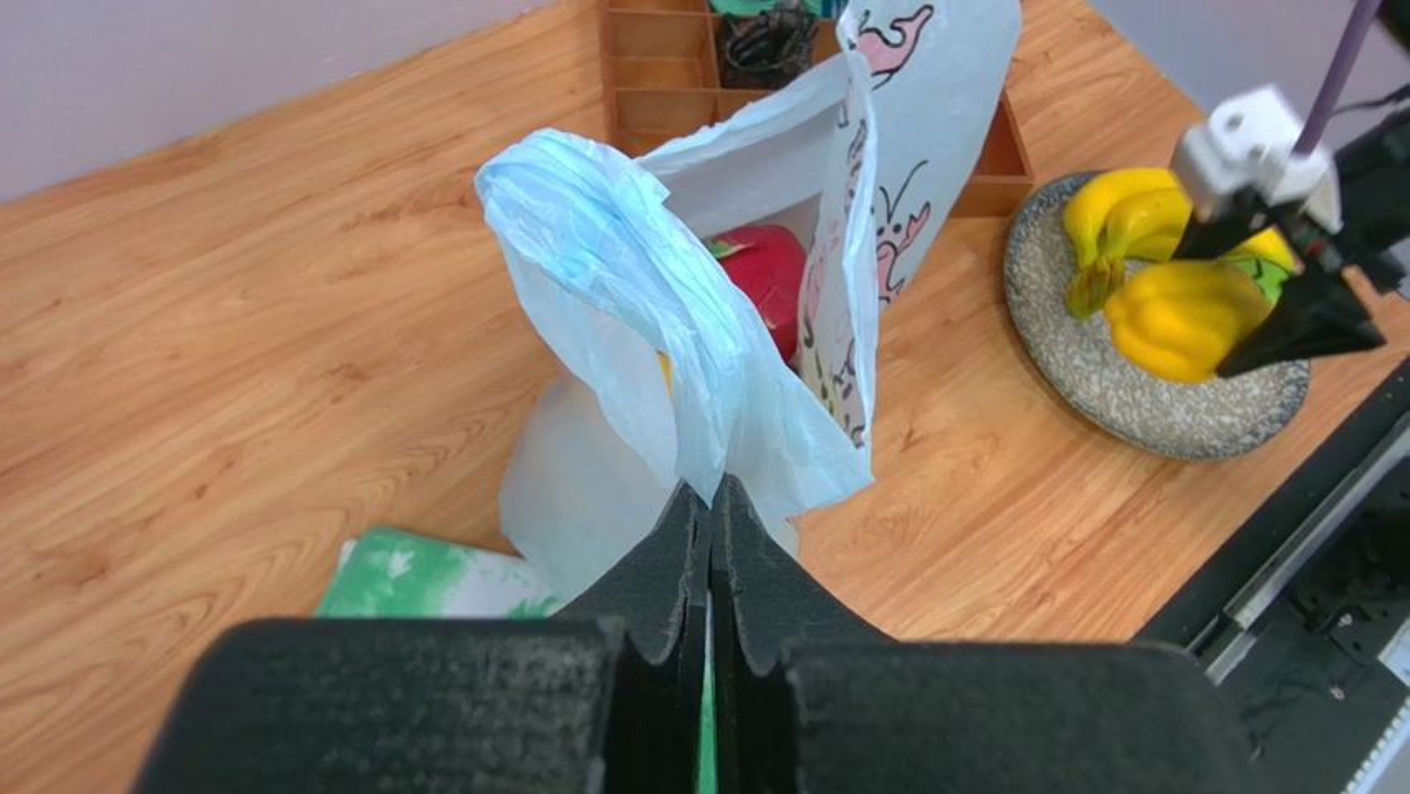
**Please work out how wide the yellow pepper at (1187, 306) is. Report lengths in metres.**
roughly 0.070 m

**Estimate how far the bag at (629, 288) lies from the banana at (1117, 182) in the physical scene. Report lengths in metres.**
roughly 0.579 m

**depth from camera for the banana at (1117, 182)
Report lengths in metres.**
roughly 0.579 m

